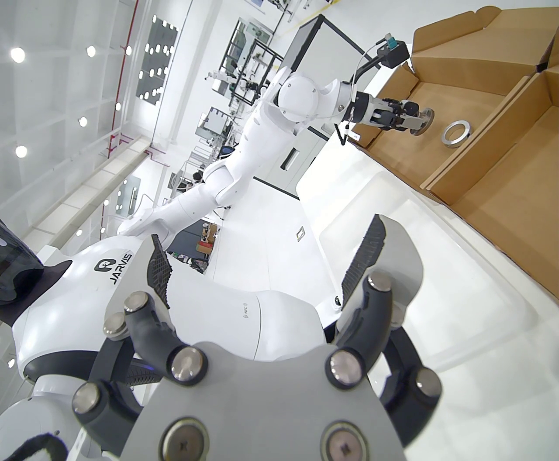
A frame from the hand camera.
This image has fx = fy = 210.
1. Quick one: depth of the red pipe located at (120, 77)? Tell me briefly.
Estimated at 5.07 meters.
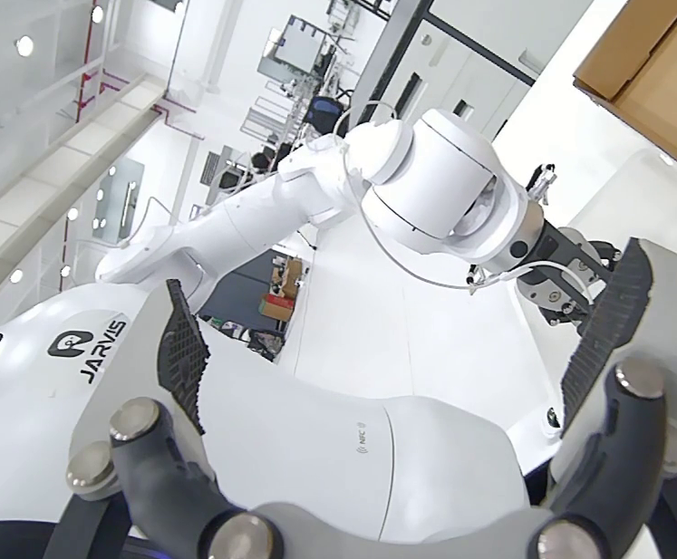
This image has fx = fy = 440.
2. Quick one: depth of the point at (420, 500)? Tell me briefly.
Estimated at 0.47 meters.
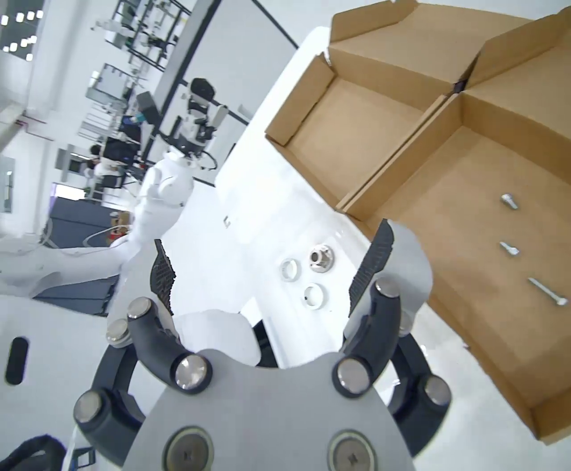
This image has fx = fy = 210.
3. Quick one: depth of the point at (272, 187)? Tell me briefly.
Estimated at 0.58 meters.
